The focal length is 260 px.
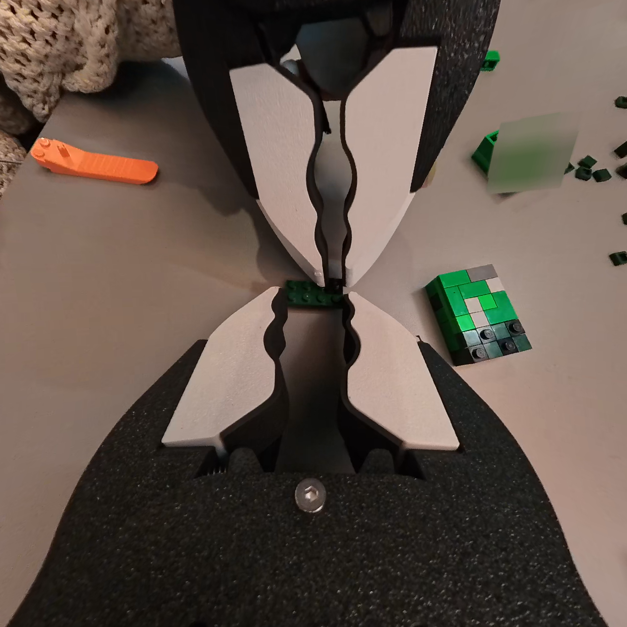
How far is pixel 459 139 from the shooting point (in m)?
0.19

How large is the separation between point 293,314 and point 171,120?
0.546 ft

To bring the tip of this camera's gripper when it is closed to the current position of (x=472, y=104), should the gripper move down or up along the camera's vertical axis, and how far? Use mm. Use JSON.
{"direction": "up", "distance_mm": 148}

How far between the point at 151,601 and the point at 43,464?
138 mm

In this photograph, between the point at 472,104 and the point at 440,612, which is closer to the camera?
the point at 440,612

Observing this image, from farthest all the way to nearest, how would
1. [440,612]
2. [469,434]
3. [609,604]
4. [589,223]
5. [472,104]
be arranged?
[472,104]
[589,223]
[609,604]
[469,434]
[440,612]

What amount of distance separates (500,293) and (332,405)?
0.11 m

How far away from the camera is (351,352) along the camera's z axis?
4.03 inches

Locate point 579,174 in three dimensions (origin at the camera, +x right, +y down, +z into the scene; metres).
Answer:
(0.182, -0.095, 0.180)

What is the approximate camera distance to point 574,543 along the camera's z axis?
0.12 m

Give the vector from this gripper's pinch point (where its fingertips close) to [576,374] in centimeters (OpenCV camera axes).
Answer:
(14.4, 4.3, 0.1)

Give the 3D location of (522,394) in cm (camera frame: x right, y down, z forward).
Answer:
(11.2, 4.3, 14.0)

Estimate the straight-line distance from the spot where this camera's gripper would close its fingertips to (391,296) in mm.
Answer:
47

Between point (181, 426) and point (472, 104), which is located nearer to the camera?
point (181, 426)

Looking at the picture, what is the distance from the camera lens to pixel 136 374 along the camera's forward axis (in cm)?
13.7

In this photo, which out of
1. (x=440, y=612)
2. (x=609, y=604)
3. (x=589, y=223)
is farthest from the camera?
(x=589, y=223)

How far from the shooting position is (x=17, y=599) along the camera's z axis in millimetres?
109

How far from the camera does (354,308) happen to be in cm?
11.1

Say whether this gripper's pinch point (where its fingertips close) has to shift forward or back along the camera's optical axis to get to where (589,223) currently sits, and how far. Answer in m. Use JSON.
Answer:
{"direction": "forward", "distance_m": 0.029}

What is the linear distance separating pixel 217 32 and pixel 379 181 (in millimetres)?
68

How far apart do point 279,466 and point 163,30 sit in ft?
0.82

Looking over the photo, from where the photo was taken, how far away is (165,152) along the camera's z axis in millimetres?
177

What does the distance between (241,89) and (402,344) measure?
0.10m

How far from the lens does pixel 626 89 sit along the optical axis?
20.8 centimetres

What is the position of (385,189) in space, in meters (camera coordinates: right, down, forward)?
(0.028, -0.047, 0.101)

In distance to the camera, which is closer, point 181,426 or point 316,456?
point 181,426

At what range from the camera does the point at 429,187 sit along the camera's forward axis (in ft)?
0.58
